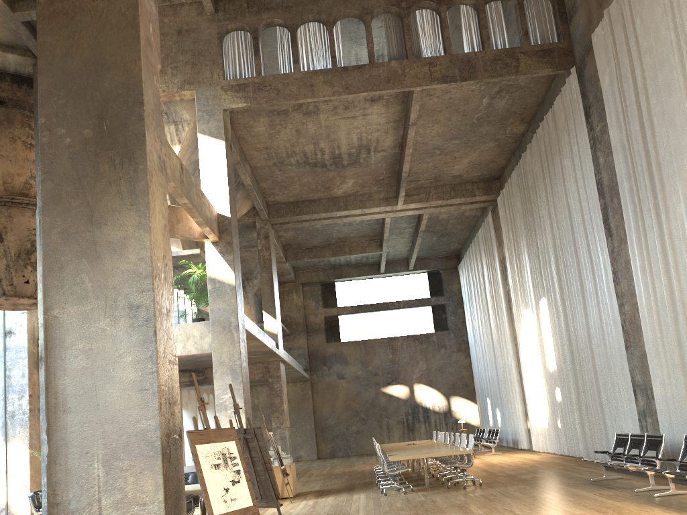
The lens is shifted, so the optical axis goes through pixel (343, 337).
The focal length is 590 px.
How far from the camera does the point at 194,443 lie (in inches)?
215

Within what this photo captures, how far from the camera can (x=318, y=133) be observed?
1606cm

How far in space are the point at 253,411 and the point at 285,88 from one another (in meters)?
18.2

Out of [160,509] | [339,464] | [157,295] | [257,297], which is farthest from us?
[257,297]

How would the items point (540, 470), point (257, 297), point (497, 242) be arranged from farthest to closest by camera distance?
point (257, 297), point (497, 242), point (540, 470)

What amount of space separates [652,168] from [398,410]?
19.9 metres

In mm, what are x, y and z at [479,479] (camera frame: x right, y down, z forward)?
(2717, 2853, 11789)

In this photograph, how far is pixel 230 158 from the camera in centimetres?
1363

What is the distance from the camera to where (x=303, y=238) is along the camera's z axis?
24.6 meters

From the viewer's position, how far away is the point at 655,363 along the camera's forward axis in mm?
10594

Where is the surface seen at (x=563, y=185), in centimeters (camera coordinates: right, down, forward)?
(526, -362, 1407)

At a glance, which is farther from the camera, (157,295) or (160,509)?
(157,295)

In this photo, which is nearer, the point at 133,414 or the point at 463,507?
the point at 133,414

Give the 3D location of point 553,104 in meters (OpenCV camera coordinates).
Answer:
(5.15, -5.70, 14.43)

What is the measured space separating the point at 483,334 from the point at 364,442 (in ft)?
26.5

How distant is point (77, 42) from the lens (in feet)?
20.0

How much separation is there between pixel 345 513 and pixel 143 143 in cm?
663

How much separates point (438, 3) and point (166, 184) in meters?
10.2

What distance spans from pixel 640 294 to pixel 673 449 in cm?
285

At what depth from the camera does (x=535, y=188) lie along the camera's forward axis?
16.3 metres

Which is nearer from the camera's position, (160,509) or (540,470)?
(160,509)

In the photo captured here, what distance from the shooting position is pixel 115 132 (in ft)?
19.5

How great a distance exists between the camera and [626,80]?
1068 centimetres
